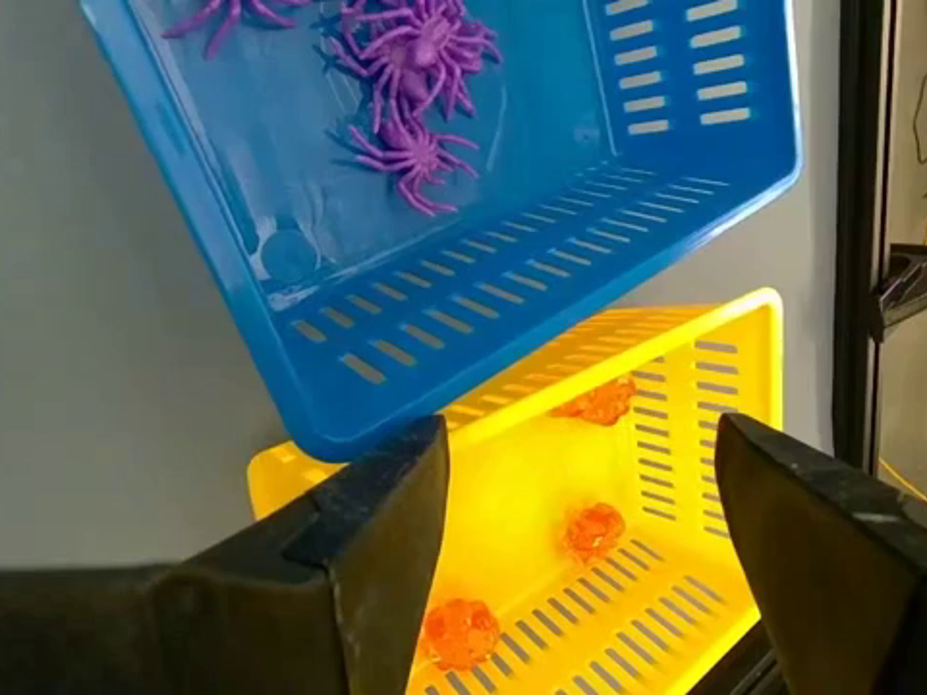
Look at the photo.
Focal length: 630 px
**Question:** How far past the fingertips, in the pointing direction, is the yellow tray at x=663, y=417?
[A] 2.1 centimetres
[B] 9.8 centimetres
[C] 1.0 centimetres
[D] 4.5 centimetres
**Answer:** B

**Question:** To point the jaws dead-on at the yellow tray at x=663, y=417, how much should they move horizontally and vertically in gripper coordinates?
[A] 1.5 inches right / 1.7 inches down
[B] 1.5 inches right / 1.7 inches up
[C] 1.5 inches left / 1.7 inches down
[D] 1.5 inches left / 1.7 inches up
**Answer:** A

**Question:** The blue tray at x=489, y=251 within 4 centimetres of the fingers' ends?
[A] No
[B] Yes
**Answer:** A

